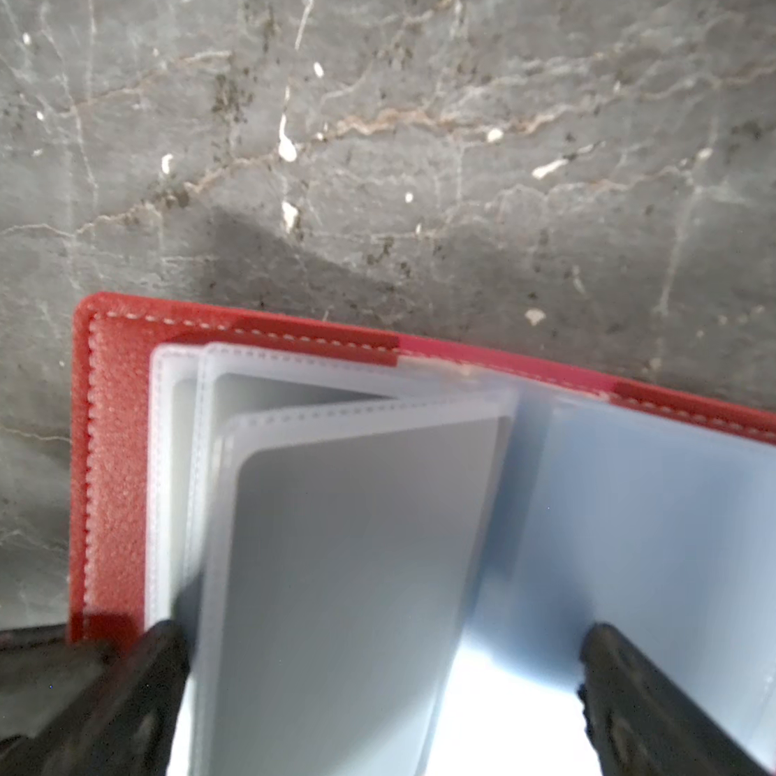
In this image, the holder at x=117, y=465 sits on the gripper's left.
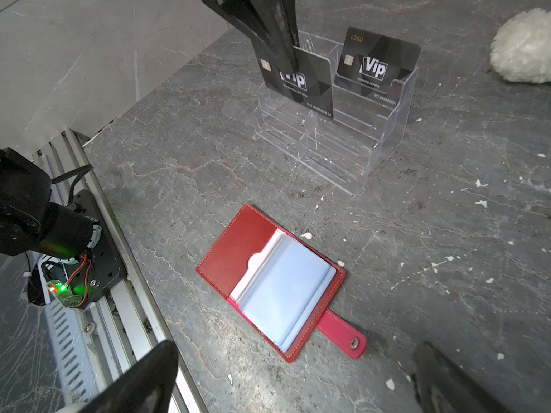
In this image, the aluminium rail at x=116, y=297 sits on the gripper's left.
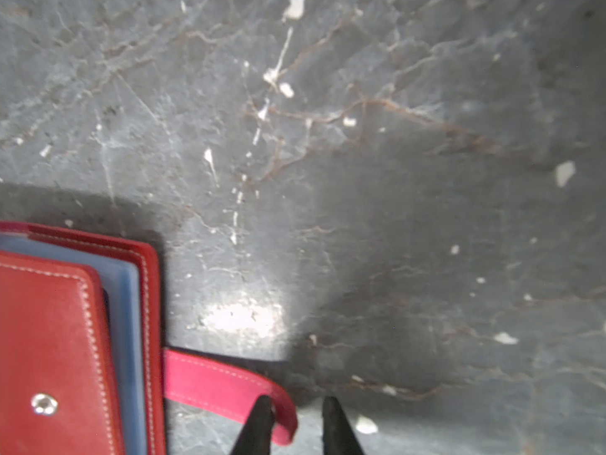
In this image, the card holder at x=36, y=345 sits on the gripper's left.
